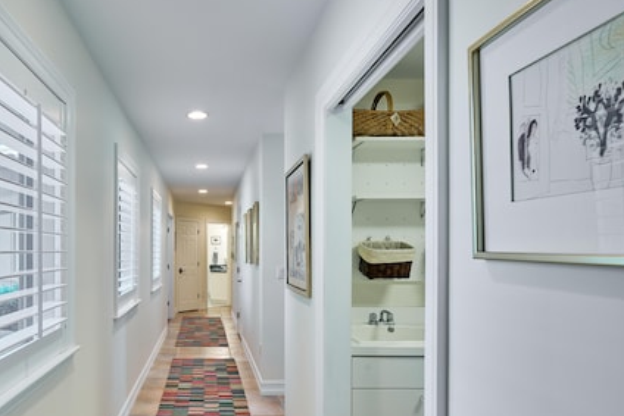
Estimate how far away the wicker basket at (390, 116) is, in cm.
254.9
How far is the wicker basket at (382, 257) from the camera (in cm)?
267.6
